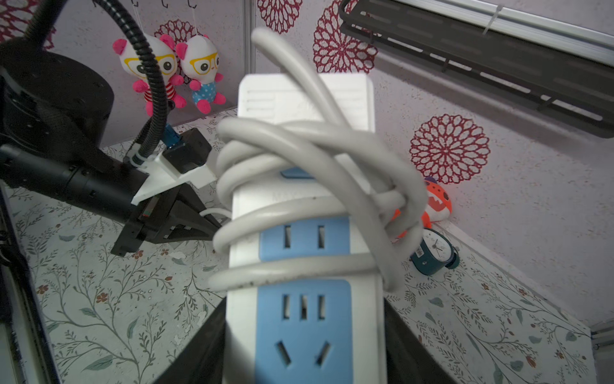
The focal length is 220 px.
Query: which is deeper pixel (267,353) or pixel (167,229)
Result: pixel (167,229)
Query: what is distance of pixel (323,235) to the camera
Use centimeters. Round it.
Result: 8
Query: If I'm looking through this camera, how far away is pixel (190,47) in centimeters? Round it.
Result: 61
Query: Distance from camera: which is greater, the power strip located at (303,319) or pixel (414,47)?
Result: pixel (414,47)
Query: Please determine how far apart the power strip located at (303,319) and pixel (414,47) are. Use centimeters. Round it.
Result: 50
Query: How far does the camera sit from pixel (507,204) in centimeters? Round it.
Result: 51
